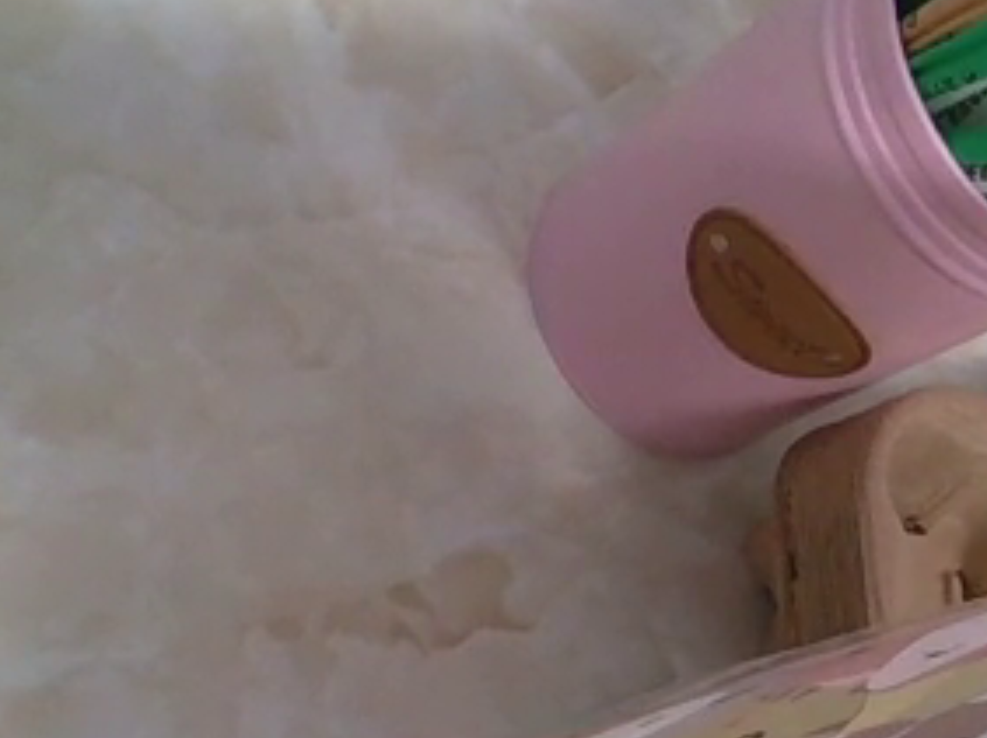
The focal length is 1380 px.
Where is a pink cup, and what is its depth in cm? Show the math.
Location: (775, 246)
Edges: (696, 78), (869, 382)
Apparent size = √((869 − 696)² + (382 − 78)²) = 350 px
Actual size ≈ 9.2 cm
Distance from the camera = focal length × actual size ÷ apparent size = 1380 × 9.2 ÷ 350 = 36.3 cm
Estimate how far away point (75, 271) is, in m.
0.35
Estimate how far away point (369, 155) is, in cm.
40.6
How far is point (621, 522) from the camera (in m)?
0.42
